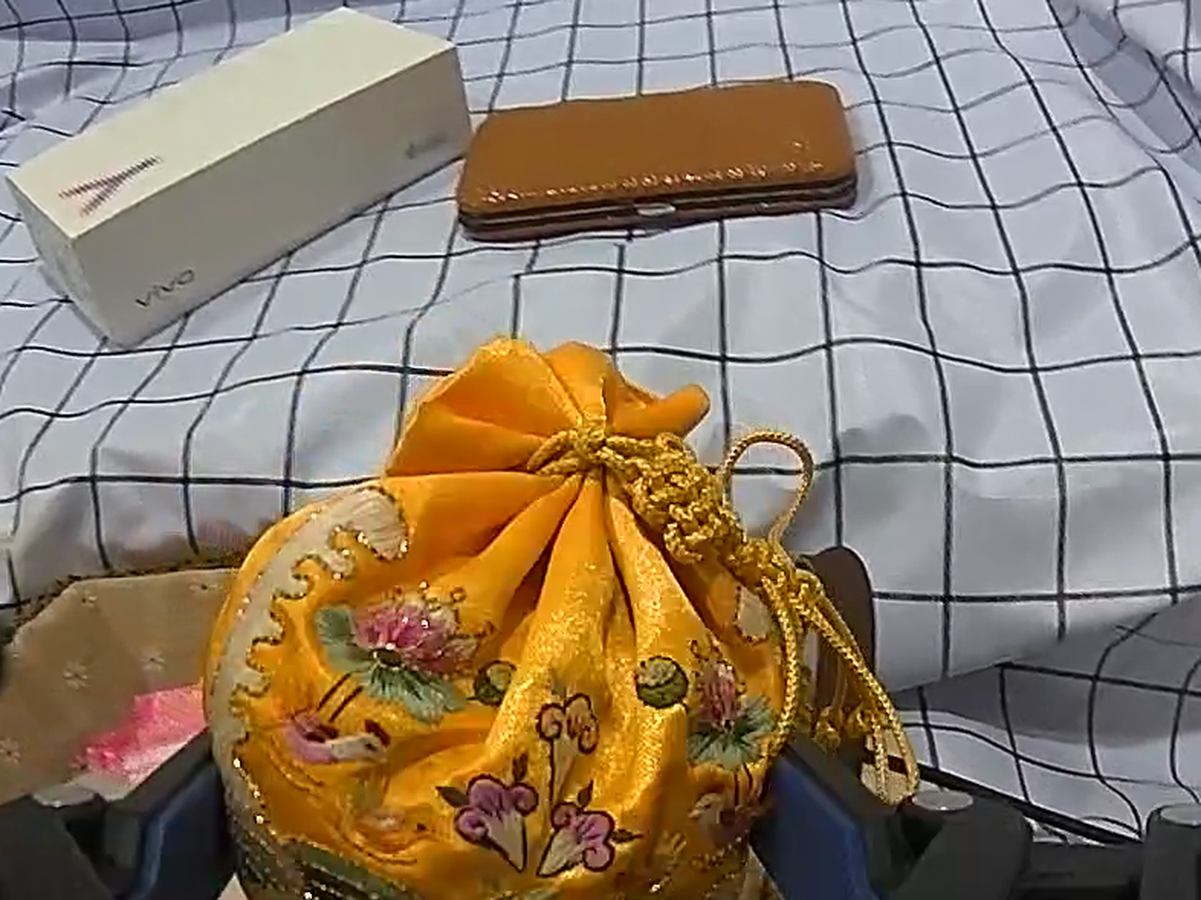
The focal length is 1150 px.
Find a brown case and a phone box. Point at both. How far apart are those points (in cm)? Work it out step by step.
Brown case: pixel (754, 147), depth ≈ 41.3 cm
Phone box: pixel (176, 194), depth ≈ 41.0 cm
Offset in the image plane ≈ 21.7 cm
Depth offset = 41.3 − 41.0 = 0.3 cm
Total distance = √(offset in the image plane² + depth offset²) = √(21.7² + 0.3²) = 21.7 cm
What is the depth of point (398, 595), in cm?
12.3
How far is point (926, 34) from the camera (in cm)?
48.3
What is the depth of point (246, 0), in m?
0.626
